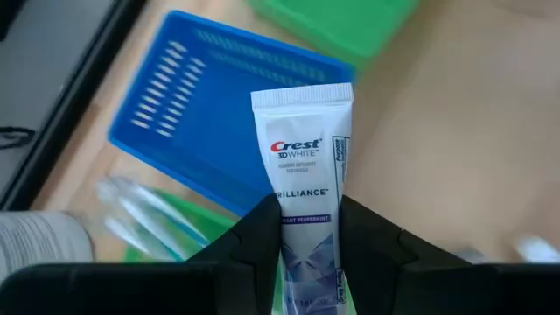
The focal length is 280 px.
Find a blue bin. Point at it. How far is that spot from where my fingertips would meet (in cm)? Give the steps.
Where the fingertips would meet: pixel (308, 209), depth ≈ 11.0 cm
Blue bin: pixel (197, 114), depth ≈ 25.4 cm
Ahead = object depth - fingertip depth = 25.4 - 11.0 = 14.4 cm
Right of the fingertips ≈ -8.7 cm
Down from the fingertips ≈ -6.0 cm
Total distance = √(ahead² + right² + down²) = √(14.4² + (-8.7)² + (-6.0)²) = 17.9 cm
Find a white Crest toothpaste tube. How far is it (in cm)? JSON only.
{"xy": [301, 150], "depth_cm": 9.4}
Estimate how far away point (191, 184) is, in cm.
18.5
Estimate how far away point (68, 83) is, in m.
0.278
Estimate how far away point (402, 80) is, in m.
0.219
